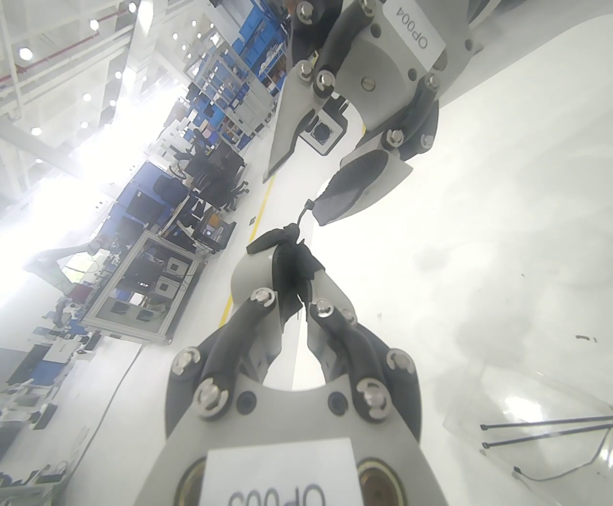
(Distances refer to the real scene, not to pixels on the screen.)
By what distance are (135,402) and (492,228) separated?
3628 mm

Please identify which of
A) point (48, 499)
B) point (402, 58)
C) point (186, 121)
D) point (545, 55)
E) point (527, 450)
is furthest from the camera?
point (186, 121)

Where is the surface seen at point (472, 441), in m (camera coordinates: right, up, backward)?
(0.189, -0.201, -0.227)

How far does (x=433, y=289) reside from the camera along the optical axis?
0.327 metres

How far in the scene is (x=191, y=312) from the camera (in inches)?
107.74

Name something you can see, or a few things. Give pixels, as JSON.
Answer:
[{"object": "clear plastic sheet", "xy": [527, 384]}, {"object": "thin black zip tie", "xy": [310, 204]}]

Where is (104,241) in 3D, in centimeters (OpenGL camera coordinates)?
(-259.2, 13.2, -290.9)

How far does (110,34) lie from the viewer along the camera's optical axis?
231.07 inches

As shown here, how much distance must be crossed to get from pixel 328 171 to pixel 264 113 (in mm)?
4433

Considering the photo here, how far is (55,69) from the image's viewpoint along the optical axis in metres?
5.451

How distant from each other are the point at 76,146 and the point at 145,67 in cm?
303.1

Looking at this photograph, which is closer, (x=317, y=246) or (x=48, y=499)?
(x=317, y=246)

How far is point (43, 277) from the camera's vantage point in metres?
2.399

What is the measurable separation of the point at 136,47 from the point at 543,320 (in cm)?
952.8

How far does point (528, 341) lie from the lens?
0.767ft

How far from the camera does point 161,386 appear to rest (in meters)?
2.292

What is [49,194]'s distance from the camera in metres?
5.358
